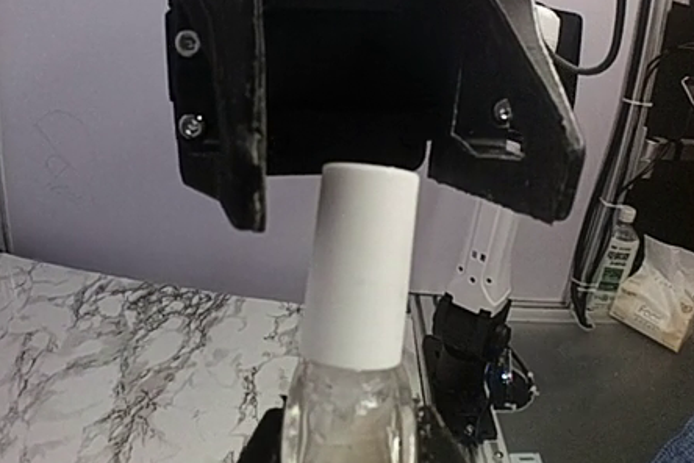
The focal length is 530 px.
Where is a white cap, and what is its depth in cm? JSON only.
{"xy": [364, 222], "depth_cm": 7.6}
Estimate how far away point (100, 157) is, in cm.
76.4
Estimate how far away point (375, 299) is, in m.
0.076
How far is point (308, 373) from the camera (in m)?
0.077
